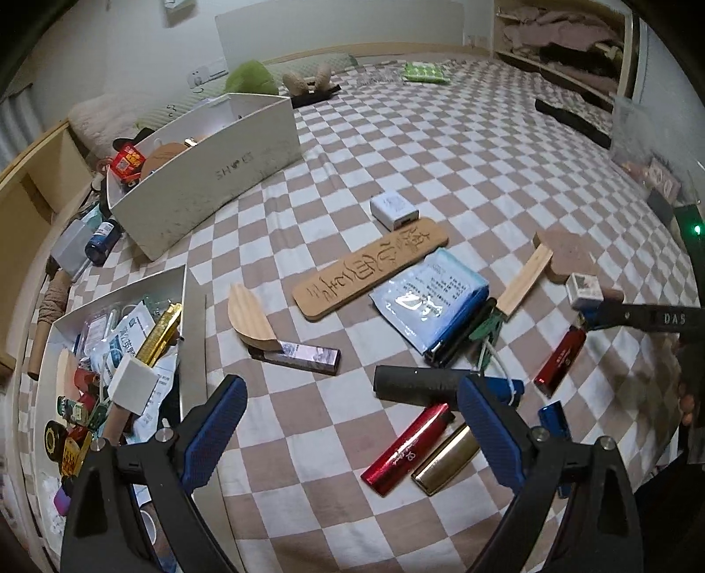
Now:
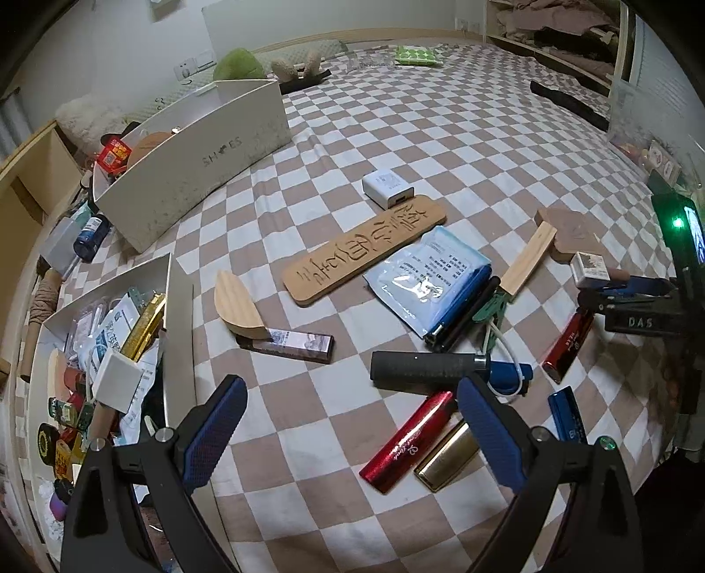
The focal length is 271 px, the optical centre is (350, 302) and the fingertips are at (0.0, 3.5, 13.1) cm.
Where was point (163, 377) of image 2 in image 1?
[180, 384]
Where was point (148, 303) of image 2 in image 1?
[164, 312]
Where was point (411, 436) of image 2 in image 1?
[409, 443]
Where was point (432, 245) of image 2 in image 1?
[434, 267]
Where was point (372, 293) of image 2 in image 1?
[377, 311]
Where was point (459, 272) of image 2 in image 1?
[458, 293]
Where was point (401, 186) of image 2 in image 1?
[406, 209]
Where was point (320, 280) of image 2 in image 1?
[329, 297]
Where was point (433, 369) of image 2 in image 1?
[431, 383]
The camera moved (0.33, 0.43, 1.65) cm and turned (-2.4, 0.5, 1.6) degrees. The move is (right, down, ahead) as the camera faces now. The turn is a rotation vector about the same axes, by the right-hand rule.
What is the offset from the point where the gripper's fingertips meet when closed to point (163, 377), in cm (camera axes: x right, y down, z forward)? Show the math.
Same point in image 1: (180, 384)
Lens distortion: too large to triangulate
Estimated depth ≈ 14.7 cm
Right of the camera ≈ -12.6 cm
Down from the camera ≈ 5.1 cm
Offset = (right, down, depth) − fingertips = (-12.6, 5.1, 14.7) − (0.0, 3.5, 13.1) = (-12.6, 1.6, 1.6) cm
Between the fingers? no
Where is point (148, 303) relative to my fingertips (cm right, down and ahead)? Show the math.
Same point in image 1: (164, 312)
Lens distortion: too large to triangulate
Estimated depth ≈ 18.7 cm
Right of the camera ≈ -17.4 cm
Down from the camera ≈ 0.1 cm
Offset = (right, down, depth) − fingertips = (-17.4, 0.1, 18.7) − (0.0, 3.5, 13.1) = (-17.4, -3.4, 5.6) cm
Between the fingers? no
